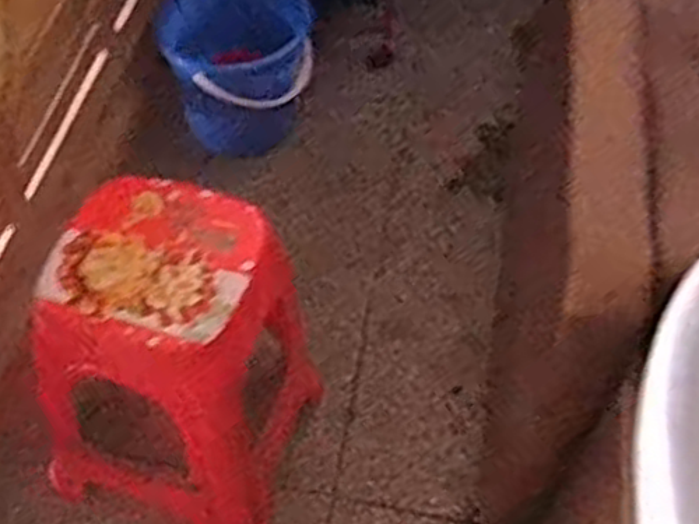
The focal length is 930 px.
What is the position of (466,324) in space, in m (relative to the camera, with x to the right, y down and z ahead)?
(0.191, 0.109, 1.629)

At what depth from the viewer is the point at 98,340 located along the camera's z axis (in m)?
1.126

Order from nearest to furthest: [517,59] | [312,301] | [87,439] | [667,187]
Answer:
[667,187] < [87,439] < [312,301] < [517,59]

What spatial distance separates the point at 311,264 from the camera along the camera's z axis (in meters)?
1.782

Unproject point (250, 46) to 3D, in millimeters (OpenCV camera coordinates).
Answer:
(-189, -402, 1756)

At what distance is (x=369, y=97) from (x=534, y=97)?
1.099 feet

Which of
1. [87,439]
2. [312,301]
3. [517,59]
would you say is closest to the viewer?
[87,439]

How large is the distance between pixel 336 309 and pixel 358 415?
229mm

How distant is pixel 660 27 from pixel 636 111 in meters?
0.144

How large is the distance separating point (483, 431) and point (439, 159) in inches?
24.53

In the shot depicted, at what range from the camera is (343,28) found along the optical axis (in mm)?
2099

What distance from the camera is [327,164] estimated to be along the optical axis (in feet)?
5.961

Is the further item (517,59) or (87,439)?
(517,59)

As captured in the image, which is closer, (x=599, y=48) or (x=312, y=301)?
(x=599, y=48)

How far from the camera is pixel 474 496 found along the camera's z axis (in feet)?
4.642

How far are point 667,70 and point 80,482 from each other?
0.957 metres

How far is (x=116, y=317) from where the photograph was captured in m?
1.104

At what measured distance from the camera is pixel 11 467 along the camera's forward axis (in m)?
1.420

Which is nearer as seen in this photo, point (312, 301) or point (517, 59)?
point (312, 301)

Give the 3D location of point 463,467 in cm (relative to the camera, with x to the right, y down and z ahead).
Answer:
(16.8, 31.5, 145.2)

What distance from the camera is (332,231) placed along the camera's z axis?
70.32 inches

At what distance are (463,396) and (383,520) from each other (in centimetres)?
24.3

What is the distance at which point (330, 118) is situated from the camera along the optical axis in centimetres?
188.1
